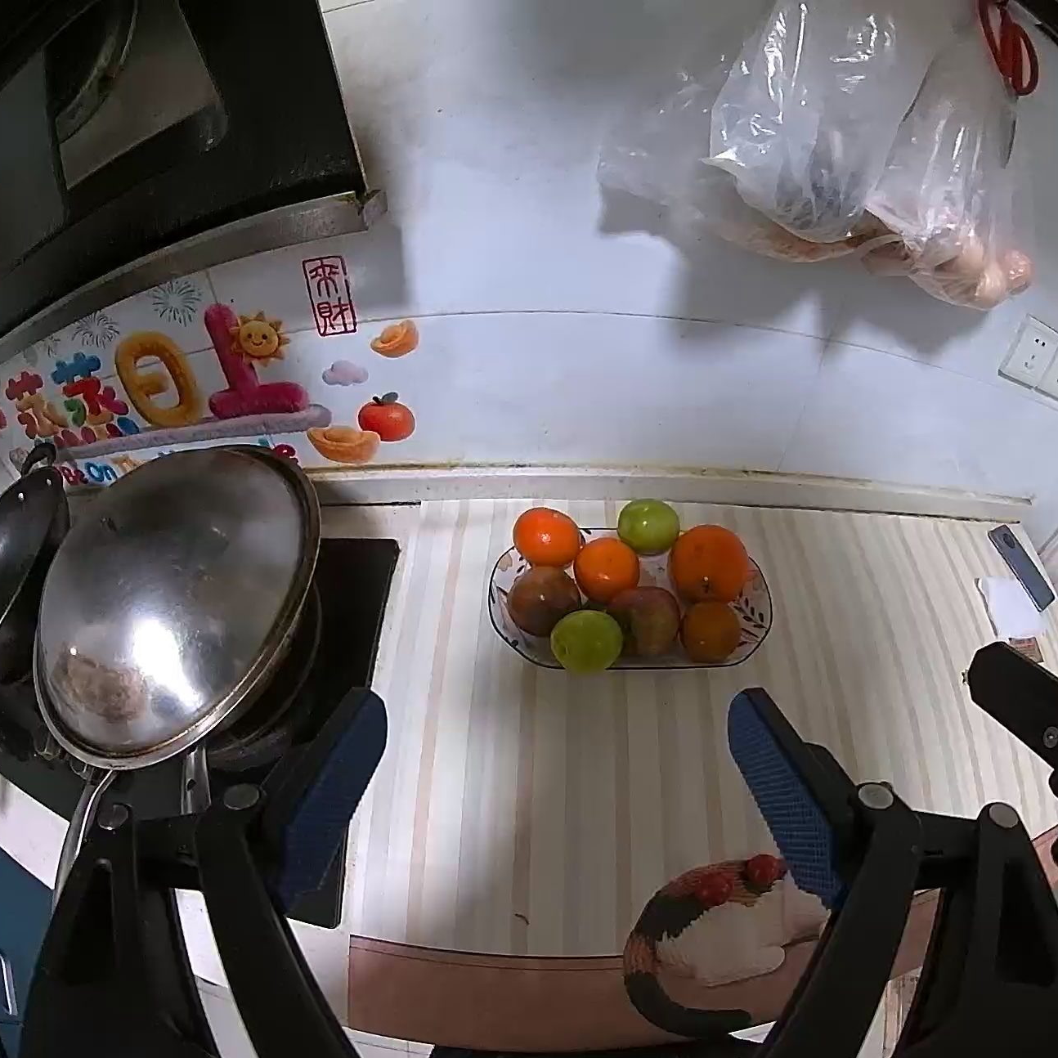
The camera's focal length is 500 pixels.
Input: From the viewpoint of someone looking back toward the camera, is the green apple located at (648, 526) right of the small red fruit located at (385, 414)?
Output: No
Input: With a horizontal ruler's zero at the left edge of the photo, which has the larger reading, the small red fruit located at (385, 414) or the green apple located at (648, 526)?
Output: The green apple
